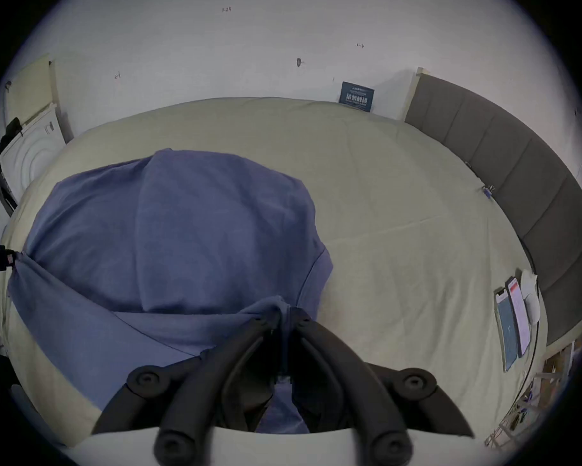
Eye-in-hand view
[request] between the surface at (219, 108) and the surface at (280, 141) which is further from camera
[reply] surface at (219, 108)
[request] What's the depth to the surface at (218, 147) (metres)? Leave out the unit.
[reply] 0.28
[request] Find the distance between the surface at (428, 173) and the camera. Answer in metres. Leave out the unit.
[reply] 0.31
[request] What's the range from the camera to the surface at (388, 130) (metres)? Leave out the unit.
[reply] 0.47
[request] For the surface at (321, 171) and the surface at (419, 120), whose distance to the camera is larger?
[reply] surface at (419, 120)
